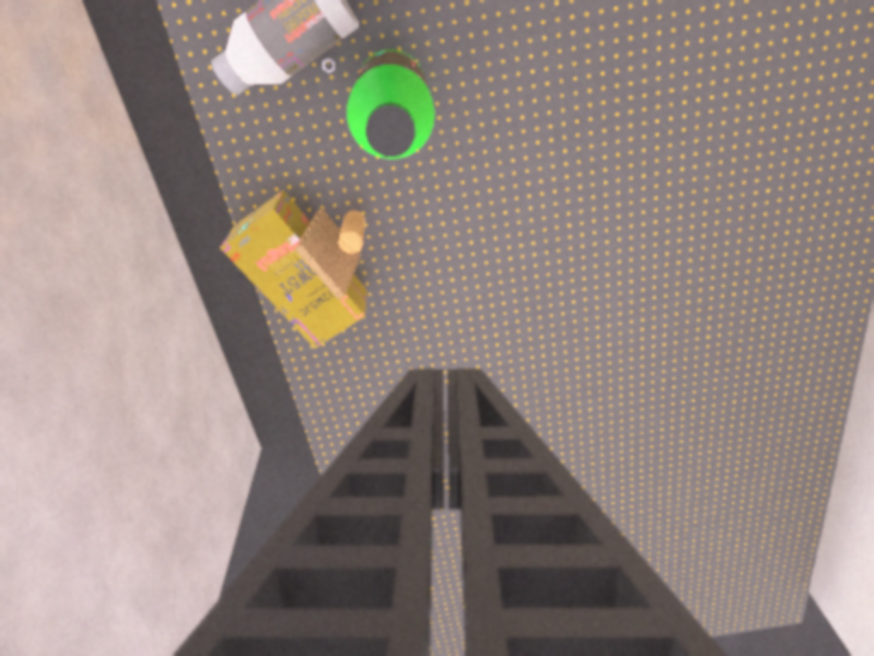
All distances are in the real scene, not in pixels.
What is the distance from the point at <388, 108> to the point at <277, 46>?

15 centimetres.

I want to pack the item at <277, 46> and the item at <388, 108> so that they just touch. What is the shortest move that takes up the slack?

2 centimetres.

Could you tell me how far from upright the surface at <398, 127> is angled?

90°.

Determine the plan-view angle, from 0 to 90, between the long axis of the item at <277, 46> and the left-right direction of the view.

32°.

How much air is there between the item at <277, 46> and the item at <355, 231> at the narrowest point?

12 centimetres.

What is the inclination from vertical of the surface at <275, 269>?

90°.

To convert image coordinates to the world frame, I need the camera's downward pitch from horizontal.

60°.

